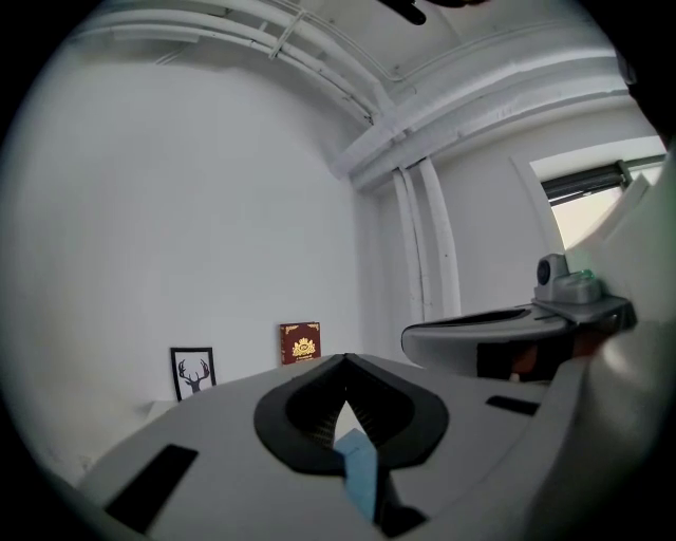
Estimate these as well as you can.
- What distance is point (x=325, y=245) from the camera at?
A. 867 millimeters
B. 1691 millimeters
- A.
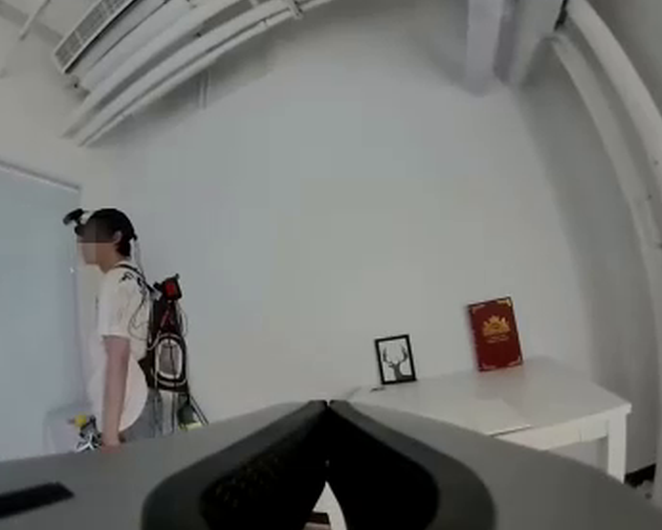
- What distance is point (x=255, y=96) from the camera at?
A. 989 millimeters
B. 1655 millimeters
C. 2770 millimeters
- B.
